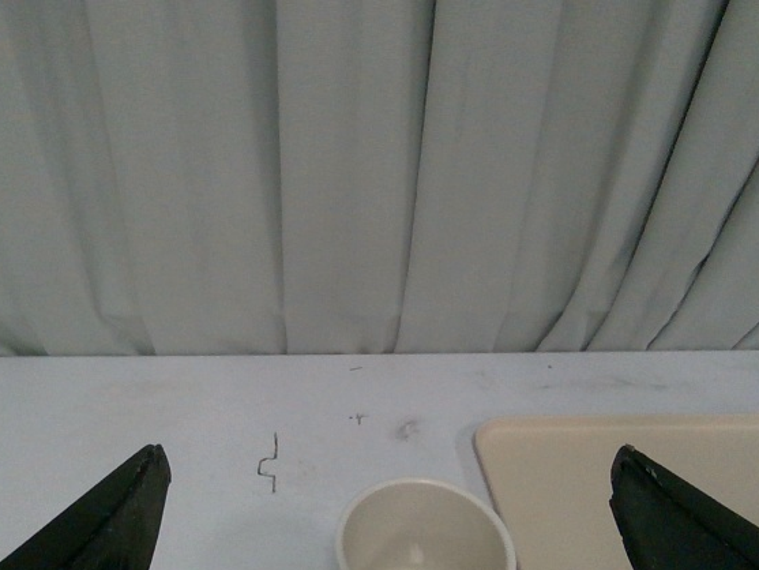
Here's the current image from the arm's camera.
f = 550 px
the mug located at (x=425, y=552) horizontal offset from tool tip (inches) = right by 2.2
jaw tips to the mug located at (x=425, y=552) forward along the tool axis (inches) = 6.5
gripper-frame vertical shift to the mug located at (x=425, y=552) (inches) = down by 9.4
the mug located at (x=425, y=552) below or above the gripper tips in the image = below
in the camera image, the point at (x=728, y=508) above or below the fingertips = below
